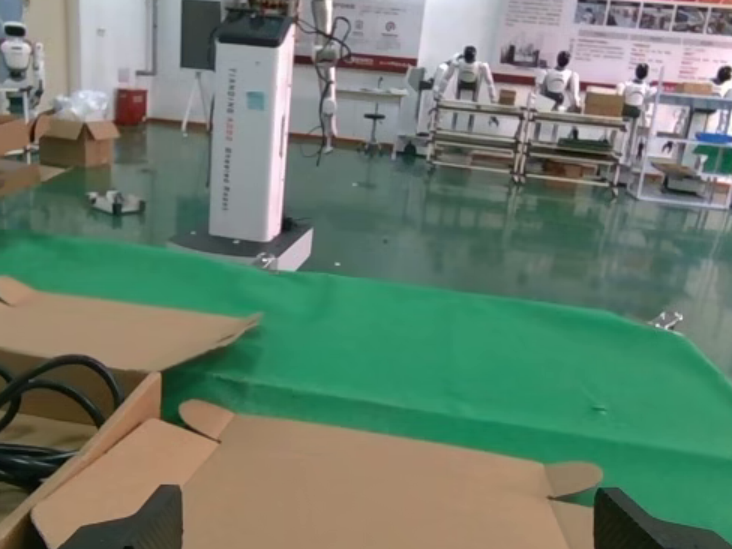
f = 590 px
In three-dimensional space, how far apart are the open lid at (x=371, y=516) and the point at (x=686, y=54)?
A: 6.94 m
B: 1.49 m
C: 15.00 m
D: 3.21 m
A
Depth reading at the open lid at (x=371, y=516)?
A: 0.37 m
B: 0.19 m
A
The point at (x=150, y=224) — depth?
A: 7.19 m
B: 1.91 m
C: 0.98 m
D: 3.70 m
D
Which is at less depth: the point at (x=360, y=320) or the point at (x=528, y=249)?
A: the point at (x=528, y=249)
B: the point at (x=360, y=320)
B
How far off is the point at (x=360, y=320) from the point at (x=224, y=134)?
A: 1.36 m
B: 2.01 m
B
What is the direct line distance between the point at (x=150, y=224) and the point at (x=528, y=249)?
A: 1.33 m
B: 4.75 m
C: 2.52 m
C
